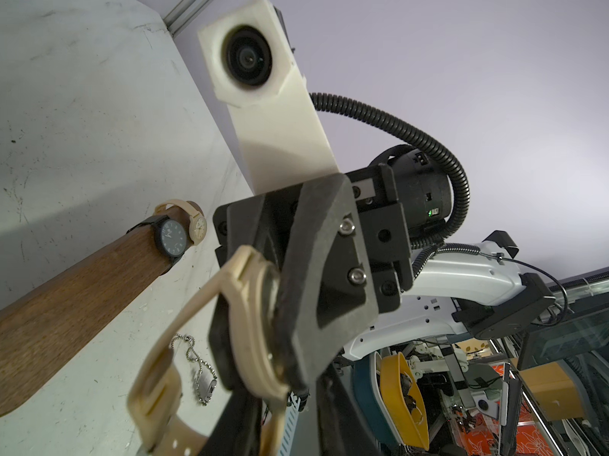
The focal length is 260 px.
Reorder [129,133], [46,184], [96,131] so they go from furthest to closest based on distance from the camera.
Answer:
[129,133] > [96,131] > [46,184]

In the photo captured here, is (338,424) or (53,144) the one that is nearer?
(338,424)

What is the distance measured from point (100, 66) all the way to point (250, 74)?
0.439m

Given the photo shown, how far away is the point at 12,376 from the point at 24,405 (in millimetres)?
91

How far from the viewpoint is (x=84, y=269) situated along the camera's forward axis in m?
0.192

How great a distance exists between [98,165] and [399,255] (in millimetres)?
384

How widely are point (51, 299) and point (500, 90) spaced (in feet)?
2.628

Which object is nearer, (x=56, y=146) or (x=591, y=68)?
(x=56, y=146)

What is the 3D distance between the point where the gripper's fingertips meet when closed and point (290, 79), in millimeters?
113

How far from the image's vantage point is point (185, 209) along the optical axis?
30.8 centimetres

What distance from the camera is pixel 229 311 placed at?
0.062 meters

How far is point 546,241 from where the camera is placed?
0.659m

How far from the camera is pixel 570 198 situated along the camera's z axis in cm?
62.1

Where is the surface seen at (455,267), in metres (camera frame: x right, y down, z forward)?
(0.175, 0.043, 0.307)

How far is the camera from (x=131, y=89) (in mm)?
427

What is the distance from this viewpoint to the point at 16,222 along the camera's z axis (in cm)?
23.0

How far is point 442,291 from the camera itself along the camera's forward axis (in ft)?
1.019

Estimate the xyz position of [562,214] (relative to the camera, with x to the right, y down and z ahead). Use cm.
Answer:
(61.0, -3.1, 63.4)

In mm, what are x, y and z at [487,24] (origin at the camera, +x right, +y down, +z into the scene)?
(380, -398, 548)

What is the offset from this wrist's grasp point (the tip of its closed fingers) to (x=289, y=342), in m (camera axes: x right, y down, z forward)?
(0.001, -0.026, -0.039)

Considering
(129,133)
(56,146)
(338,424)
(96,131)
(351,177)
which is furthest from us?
(129,133)

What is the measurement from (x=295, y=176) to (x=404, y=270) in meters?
0.073

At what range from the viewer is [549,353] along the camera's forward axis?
0.678 meters

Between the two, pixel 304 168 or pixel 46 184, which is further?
pixel 46 184

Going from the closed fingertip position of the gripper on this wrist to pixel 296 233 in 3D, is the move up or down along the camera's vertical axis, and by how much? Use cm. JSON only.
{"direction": "up", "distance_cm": 4.8}

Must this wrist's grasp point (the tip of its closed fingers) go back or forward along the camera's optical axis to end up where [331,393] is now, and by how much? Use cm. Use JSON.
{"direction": "back", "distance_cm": 2.1}

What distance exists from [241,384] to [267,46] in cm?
11.3
